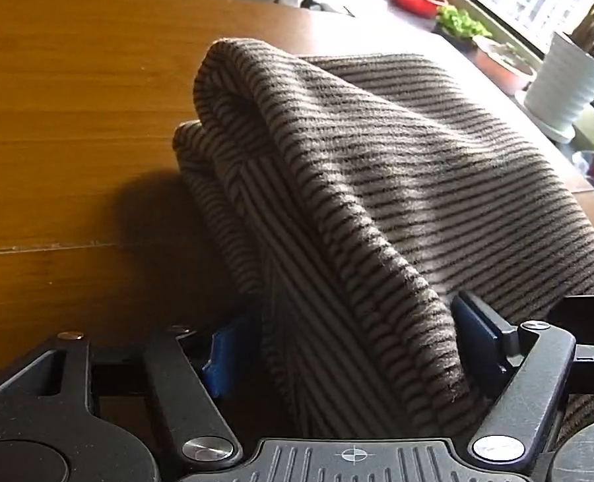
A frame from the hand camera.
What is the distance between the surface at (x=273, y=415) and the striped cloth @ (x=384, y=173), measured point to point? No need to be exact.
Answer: Approximately 9 cm.
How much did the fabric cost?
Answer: Can't tell from the photo.
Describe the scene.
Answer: A folded piece of striped fabric sits on a shiny wooden surface, with the dark jaws of a gripper on either side of its near end. In the background at the upper right, potted plants stand near a bright window.
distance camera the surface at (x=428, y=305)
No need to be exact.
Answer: Approximately 12 cm.
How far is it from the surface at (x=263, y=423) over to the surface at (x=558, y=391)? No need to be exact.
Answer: Approximately 10 cm.
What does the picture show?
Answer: A gripper with blue-padded fingers is positioned around a folded, striped fabric item on a wooden surface.
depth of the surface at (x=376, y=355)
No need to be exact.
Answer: Approximately 13 cm.
